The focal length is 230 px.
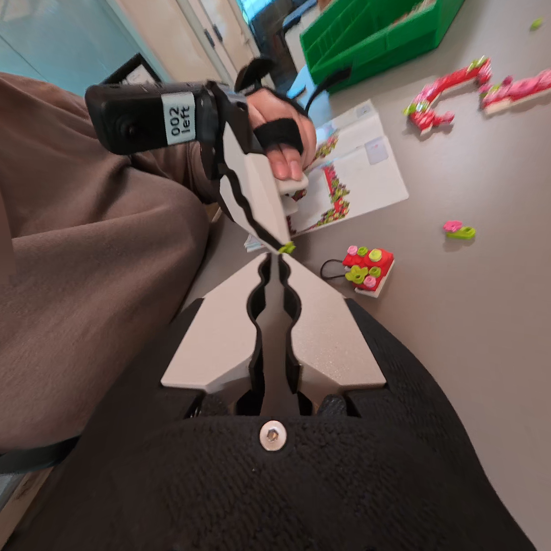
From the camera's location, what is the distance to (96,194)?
235mm

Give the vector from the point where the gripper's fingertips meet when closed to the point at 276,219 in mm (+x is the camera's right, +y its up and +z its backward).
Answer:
(1, 23, 2)

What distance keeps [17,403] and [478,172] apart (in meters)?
0.385

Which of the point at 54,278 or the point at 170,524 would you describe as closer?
the point at 170,524

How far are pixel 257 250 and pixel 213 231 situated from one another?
12.8cm

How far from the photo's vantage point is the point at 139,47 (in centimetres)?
202.6

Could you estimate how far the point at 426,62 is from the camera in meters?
0.327

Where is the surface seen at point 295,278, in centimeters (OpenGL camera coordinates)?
(0.9, -0.2, -10.8)

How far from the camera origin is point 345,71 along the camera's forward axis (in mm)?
324

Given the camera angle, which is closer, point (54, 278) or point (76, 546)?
point (76, 546)

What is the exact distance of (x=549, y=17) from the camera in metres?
0.246

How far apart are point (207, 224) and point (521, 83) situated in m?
0.336

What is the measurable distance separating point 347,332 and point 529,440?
0.089 m

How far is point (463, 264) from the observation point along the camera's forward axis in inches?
5.63

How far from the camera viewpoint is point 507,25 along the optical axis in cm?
27.8

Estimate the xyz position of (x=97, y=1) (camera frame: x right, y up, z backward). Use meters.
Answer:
(-1.420, 2.183, -1.840)

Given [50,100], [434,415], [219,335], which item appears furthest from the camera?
[50,100]

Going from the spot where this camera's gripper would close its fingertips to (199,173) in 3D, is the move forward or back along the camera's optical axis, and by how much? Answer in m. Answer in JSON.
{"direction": "forward", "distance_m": 0.209}

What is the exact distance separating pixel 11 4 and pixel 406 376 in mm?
3084

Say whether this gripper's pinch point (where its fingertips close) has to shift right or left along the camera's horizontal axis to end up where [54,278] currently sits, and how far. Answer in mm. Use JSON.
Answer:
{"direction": "left", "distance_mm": 178}

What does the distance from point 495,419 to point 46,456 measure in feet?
1.274

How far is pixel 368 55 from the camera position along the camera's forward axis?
1.189 feet

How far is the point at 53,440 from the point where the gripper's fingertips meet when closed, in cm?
24.0

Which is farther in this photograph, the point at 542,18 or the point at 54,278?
the point at 542,18

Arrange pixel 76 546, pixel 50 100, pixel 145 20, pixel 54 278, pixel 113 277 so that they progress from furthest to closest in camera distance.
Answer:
pixel 145 20, pixel 50 100, pixel 113 277, pixel 54 278, pixel 76 546

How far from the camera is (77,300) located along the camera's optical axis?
19.3 cm

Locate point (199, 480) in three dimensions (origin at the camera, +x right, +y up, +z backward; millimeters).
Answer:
(-14, -39, -44)
